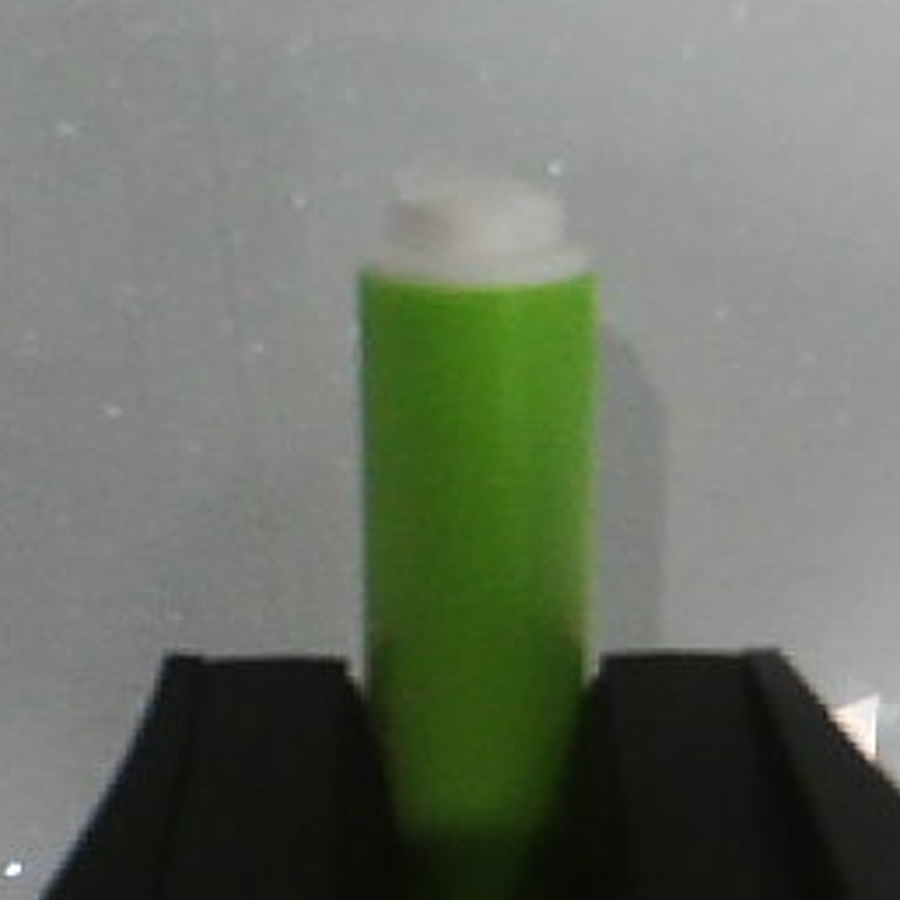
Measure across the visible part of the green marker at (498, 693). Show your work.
Physical span ≈ 1.3 cm
Endpoints: (372, 693), (579, 693)
Span in the image = 579 − 372 = 207 px
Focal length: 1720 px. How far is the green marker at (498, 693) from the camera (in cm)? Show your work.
Distance from the camera = focal length × physical span ÷ span in the image = 1720 × 1.3 ÷ 207 = 10.8 cm
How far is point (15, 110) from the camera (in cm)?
13.3
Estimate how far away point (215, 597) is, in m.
0.139
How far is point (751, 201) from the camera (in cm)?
13.7
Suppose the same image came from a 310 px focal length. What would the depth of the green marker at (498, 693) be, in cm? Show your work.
Distance from the camera = focal length × physical span ÷ span in the image = 310 × 1.3 ÷ 207 = 1.9 cm
